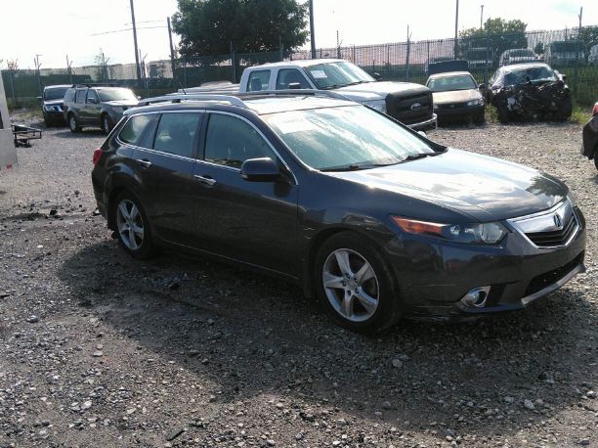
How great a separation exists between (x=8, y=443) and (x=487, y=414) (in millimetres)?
2638

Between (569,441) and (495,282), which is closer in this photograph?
(569,441)

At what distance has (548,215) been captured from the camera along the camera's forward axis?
176 inches

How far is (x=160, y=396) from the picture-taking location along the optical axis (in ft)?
13.1

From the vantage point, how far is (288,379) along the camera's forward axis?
412 cm

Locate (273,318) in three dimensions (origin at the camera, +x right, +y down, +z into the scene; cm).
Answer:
(-20, 74, 510)

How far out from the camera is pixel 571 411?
355 cm

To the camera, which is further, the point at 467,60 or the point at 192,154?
the point at 467,60

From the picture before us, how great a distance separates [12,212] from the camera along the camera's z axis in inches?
389

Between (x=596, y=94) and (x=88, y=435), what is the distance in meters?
21.6

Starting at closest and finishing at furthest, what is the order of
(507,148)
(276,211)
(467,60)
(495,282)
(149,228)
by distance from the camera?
(495,282) → (276,211) → (149,228) → (507,148) → (467,60)

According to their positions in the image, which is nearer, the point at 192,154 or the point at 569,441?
the point at 569,441

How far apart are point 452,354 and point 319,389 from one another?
97 centimetres

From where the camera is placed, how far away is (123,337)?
194 inches

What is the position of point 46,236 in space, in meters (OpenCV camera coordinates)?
(-3.15, 0.16, 8.21)

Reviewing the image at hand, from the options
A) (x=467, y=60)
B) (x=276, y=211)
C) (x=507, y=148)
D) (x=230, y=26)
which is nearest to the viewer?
(x=276, y=211)

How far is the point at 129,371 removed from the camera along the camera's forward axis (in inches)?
171

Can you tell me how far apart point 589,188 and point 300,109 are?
5.64 meters

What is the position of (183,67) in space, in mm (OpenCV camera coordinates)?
(-6282, -8463, 35886)

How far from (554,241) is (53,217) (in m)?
7.19

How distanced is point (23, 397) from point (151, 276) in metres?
2.40

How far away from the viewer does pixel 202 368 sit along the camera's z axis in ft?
14.3

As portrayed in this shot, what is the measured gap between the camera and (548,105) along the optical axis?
59.2ft
